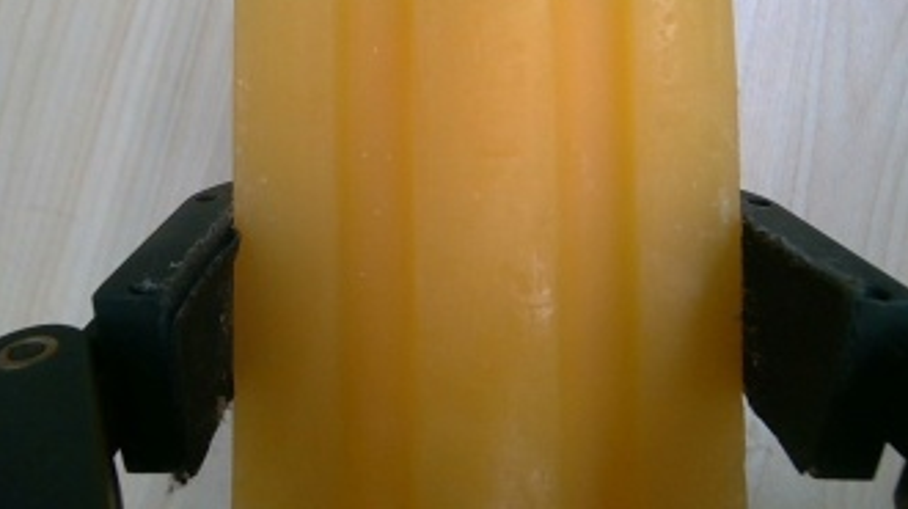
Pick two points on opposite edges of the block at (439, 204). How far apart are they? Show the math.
True size ≈ 6.7 cm
Opposite edges: (235, 204), (738, 204)
Apparent size = 738 − 235 = 503 px
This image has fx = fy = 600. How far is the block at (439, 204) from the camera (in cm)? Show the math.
Depth = focal length × true size ÷ apparent size = 600 × 6.7 ÷ 503 = 8.0 cm
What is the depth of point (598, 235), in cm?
7.9
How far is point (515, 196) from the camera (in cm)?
7.7
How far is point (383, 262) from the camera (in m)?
0.078
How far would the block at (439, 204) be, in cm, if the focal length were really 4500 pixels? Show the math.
Depth = focal length × true size ÷ apparent size = 4500 × 6.7 ÷ 503 = 59.9 cm
